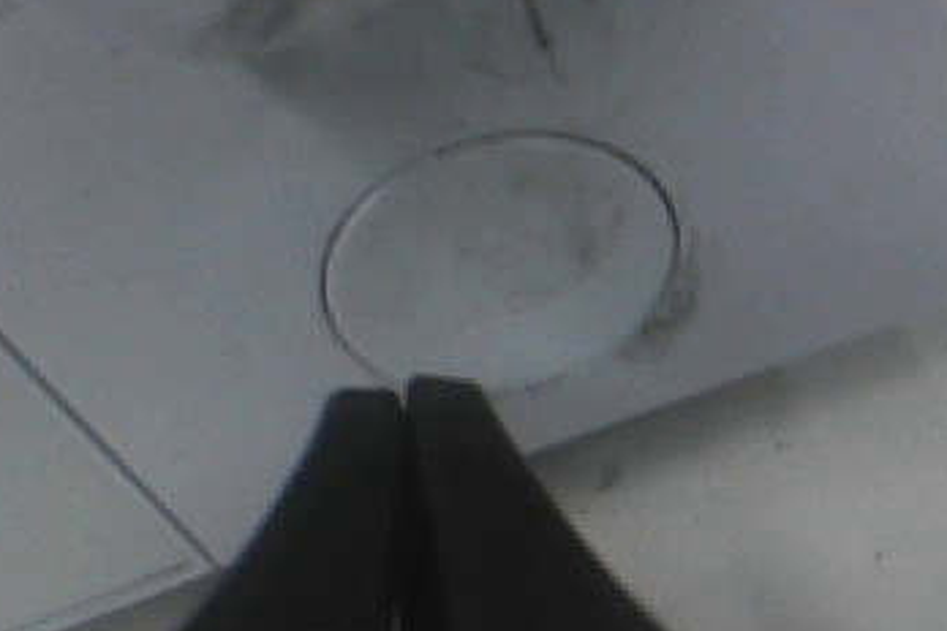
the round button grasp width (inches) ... 1.4
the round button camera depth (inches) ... 5.3
